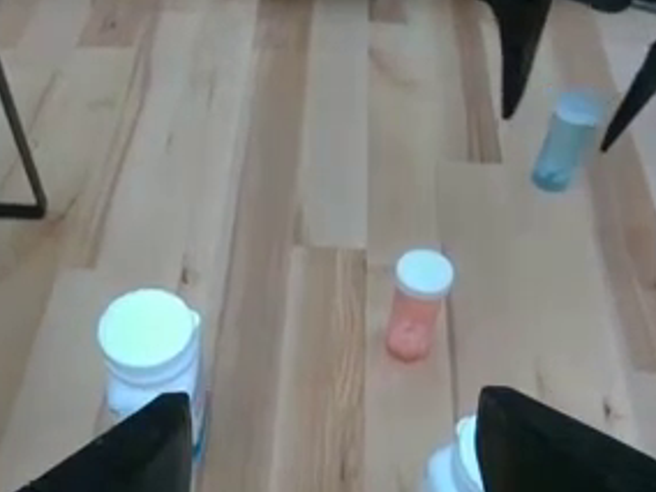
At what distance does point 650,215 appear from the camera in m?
0.47

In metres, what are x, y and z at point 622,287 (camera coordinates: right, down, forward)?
(0.164, 0.024, 0.434)

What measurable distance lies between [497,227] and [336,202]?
98 mm

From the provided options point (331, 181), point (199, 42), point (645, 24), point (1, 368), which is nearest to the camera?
point (1, 368)

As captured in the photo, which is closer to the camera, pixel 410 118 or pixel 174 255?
pixel 174 255

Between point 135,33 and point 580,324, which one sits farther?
point 135,33

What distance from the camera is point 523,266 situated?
0.44 m

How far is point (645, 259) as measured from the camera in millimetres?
450

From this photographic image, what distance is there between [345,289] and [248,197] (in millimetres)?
92

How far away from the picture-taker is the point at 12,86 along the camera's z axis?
524 mm

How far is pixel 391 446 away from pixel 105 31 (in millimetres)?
397

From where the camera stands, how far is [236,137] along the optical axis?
501 mm

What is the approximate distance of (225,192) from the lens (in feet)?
1.53

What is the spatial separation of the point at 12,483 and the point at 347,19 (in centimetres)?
42.7

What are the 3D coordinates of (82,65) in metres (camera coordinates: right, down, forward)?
(-0.182, -0.132, 0.545)

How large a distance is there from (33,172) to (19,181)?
0.05 metres

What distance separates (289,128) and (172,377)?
0.846 feet

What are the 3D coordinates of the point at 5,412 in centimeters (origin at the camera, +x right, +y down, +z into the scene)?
(-16.0, 8.2, 35.4)

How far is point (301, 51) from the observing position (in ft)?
1.87

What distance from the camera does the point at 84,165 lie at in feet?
1.56

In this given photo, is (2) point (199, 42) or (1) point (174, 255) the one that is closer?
(1) point (174, 255)

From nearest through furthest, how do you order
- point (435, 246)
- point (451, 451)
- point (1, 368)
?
point (451, 451) → point (1, 368) → point (435, 246)

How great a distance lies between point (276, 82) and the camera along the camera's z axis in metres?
0.54
